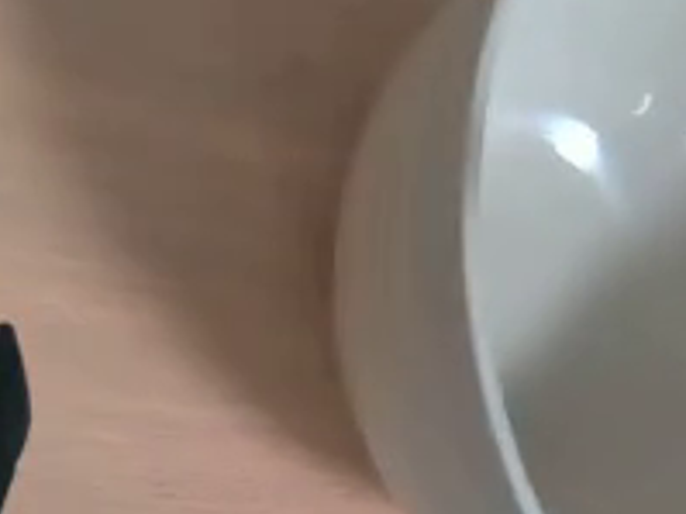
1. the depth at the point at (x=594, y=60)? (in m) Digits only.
0.219
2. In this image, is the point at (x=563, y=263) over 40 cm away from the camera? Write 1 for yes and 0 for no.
0
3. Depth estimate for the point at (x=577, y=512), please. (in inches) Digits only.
8.4
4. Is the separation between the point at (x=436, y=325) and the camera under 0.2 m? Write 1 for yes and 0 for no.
1
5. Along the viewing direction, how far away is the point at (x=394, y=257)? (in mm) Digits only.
158
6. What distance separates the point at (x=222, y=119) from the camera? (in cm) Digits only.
19.7
